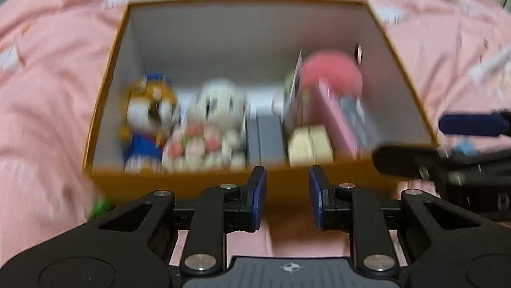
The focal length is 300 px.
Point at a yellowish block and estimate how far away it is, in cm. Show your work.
Position in the image: (312, 149)
Edges: (287, 148), (330, 142)
Span in the image = √((330 − 287)² + (148 − 142)²) = 43 px
True span ≈ 3.9 cm
Depth = focal length × true span ÷ span in the image = 300 × 3.9 ÷ 43 = 27.2 cm
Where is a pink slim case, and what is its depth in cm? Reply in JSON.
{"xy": [336, 118], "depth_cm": 27.2}
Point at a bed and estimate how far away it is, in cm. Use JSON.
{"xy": [45, 56], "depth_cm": 30.0}
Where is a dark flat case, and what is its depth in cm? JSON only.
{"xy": [266, 138], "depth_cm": 26.0}
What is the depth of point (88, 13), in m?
0.39
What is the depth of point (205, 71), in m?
0.38
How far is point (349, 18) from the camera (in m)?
0.36
